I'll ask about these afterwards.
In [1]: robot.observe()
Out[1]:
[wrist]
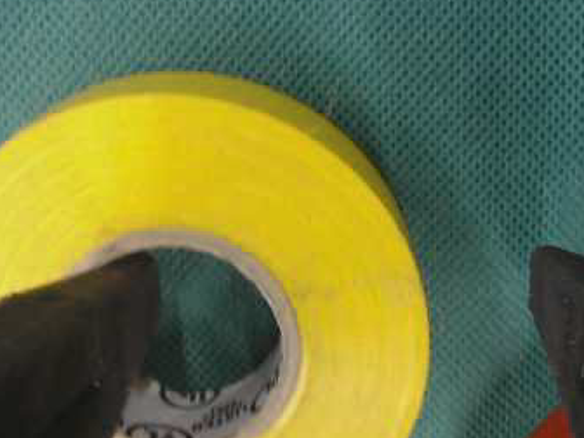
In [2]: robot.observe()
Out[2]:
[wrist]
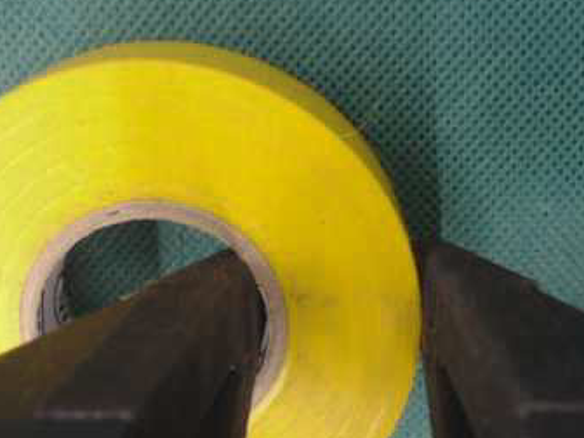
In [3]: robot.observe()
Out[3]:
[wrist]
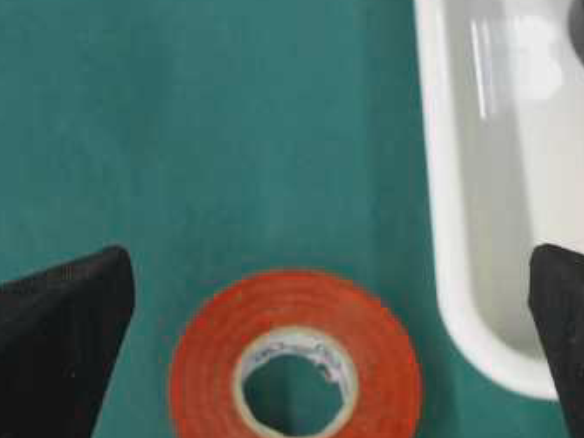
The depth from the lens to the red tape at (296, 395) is 33.8 cm.
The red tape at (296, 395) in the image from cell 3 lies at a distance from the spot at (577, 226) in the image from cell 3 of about 11.3 cm.
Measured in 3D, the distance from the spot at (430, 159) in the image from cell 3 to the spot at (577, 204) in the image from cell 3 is 7.0 cm.
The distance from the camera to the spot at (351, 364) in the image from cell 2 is 14.8 cm.
